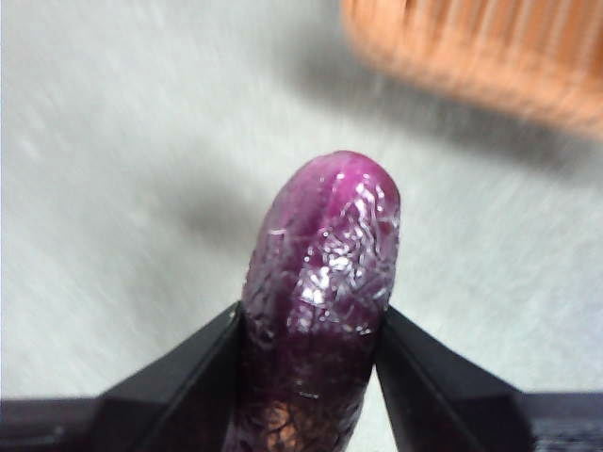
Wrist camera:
Who's closer to the camera, the surface at (450, 317) or the surface at (339, 247)?
Answer:
surface at (339, 247)
Who's closer to the camera, the eggplant at (325, 245) or the surface at (160, 136)?
Answer:
eggplant at (325, 245)
How far is the surface at (127, 98) from where the picture was taken, in centimetres? Leave out the unit.
Answer:
41.5
What's the camera's distance to the surface at (142, 163), in centimetres? Leave out the unit.
Answer:
39.2
